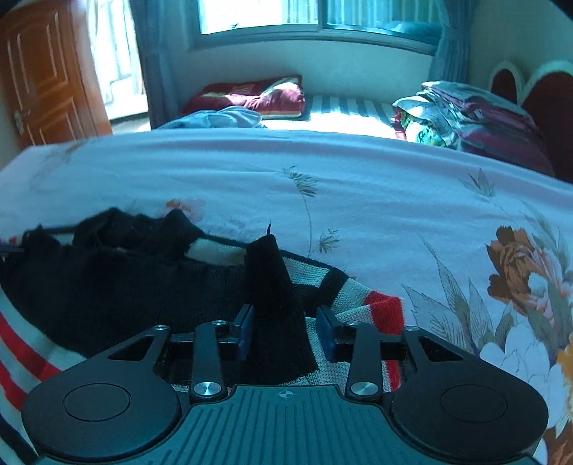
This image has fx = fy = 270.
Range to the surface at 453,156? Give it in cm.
31.9 centimetres.

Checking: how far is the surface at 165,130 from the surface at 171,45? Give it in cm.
158.9 centimetres.

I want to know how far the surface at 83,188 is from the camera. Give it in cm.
30.7 centimetres.

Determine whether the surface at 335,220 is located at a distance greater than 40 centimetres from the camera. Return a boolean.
False

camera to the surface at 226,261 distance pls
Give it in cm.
20.5 centimetres.

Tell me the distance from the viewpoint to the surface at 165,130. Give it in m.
0.419 metres.

